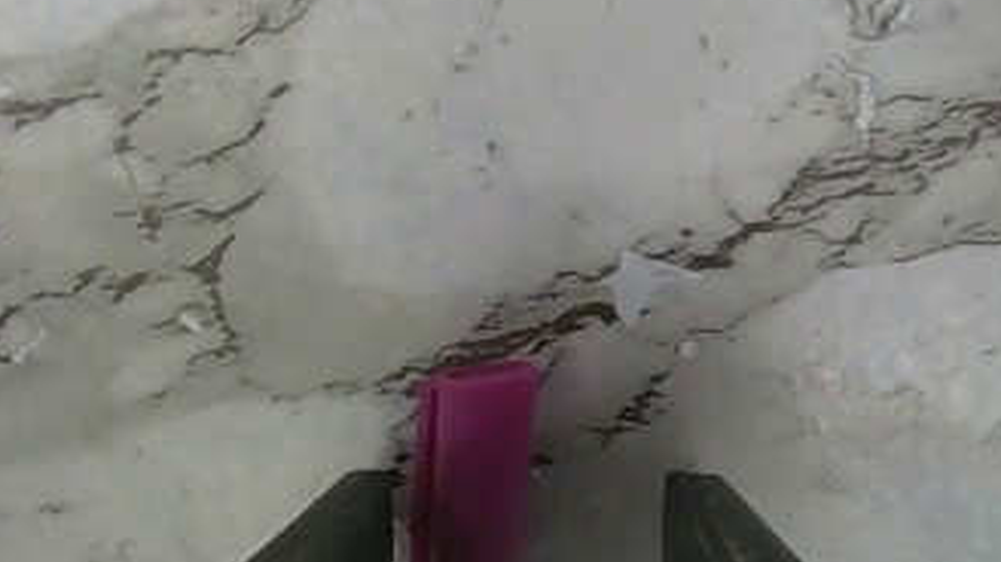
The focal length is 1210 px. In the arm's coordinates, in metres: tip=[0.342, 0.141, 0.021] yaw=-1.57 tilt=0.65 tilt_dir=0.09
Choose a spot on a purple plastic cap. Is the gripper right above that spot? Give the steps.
Purple plastic cap: at (477, 410)
Spot straight below the gripper: (528, 492)
Offset right in the image: about -0.006 m
Offset up in the image: about 0.012 m
Image right, in the arm's axes = (cos(yaw), sin(yaw)) = (cos(-1.57), sin(-1.57)) = (0.001, -1.000)
Image up, in the arm's axes = (-sin(yaw), cos(yaw)) = (1.000, 0.001)
Move = offset right * image right + offset up * image up = -0.006 * (0.001, -1.000) + 0.012 * (1.000, 0.001) = (0.012, 0.006) m
Target = tip + move = (0.342, 0.141) + (0.012, 0.006) = (0.354, 0.147) m
Distance to move = sqrt(0.012^2 + 0.006^2) = 0.013 m
Lined up (within 0.02 m)? 0.013 < 0.02, so yes
